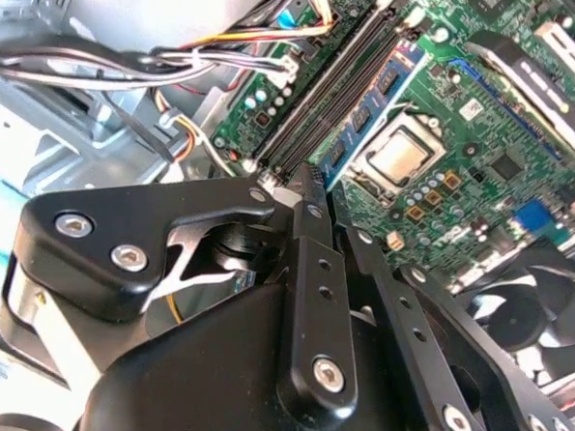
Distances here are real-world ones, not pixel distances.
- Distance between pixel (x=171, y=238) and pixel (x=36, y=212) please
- 0.028 meters or so.
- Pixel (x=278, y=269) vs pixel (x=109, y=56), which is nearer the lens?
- It's pixel (x=278, y=269).
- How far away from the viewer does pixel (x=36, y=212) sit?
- Looks like 0.073 meters.
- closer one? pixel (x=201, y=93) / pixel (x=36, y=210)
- Pixel (x=36, y=210) is nearer the lens.
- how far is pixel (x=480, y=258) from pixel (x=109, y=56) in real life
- That's roughly 0.312 meters.
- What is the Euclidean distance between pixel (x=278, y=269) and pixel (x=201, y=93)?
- Roughly 0.231 meters in a straight line.
